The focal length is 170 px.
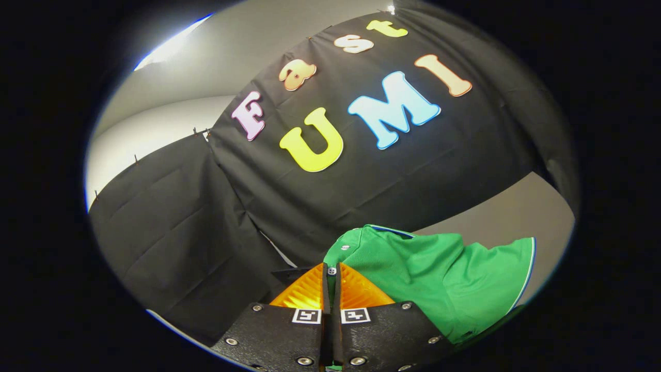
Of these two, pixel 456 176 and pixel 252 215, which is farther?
pixel 252 215

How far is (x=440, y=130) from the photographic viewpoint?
0.604 meters

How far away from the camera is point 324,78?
2.320 feet

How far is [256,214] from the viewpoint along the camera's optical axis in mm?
941

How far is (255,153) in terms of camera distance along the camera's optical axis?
3.041 feet

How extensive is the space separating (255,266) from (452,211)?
1126 millimetres

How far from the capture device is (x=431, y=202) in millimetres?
735

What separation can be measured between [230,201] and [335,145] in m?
0.748

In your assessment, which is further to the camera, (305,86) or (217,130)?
(217,130)

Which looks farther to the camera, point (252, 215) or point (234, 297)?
point (252, 215)

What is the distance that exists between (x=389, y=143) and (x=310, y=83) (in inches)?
22.54

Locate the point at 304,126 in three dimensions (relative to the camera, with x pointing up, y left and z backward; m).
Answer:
(0.406, 0.165, -0.829)

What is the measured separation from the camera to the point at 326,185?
2.878ft

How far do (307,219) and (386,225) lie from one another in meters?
0.434

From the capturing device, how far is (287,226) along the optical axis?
0.938m

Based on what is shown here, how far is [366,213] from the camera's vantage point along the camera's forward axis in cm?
85.7

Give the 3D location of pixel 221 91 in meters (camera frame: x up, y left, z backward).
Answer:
(1.826, 1.790, -1.723)
